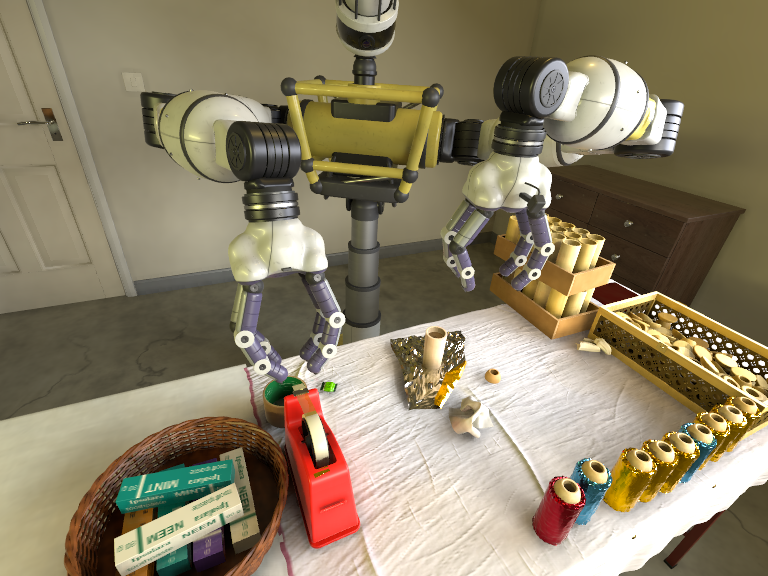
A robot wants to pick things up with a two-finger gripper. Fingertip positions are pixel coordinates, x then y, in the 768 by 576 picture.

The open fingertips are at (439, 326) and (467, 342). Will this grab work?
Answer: No

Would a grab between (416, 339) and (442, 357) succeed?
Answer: Yes

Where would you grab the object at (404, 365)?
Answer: [[421, 348], [448, 346]]

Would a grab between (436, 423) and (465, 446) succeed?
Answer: No

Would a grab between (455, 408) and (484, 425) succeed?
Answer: Yes

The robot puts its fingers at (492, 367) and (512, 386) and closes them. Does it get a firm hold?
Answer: No

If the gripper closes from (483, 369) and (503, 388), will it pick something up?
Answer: Yes

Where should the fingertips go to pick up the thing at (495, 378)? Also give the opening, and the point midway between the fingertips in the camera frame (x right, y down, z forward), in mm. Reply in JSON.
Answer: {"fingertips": [[480, 374], [505, 382]], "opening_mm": 56, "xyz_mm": [247, 206, 867]}

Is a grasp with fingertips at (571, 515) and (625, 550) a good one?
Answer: No

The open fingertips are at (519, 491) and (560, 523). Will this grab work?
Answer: No

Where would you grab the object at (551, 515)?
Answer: [[539, 484], [588, 518]]

